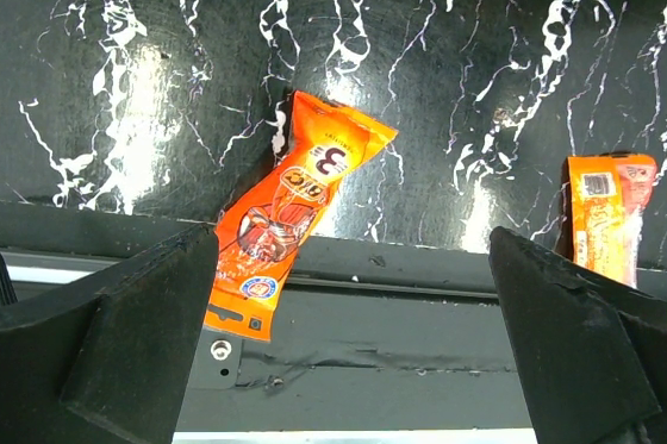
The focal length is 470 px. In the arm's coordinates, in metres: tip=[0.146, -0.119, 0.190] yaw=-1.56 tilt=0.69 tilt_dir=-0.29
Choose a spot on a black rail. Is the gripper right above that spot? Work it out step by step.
Black rail: pixel (373, 281)
Going straight down, the gripper lands at: (304, 161)
Gap right in the picture ≈ 0.060 m
Gap up in the picture ≈ -0.109 m
Picture right, in the arm's axes = (cos(yaw), sin(yaw)) = (cos(-1.56), sin(-1.56)) = (0.011, -1.000)
Picture up, in the arm's axes = (-sin(yaw), cos(yaw)) = (1.000, 0.011)
Move = gap right * picture right + gap up * picture up = 0.060 * (0.011, -1.000) + (-0.109) * (1.000, 0.011) = (-0.108, -0.061) m
Goal = tip + move = (0.146, -0.119) + (-0.108, -0.061) = (0.038, -0.180) m
Length of the move = sqrt((-0.108)^2 + (-0.061)^2) = 0.124 m
Lined up (within 0.02 m)? 0.124 >= 0.02, so no
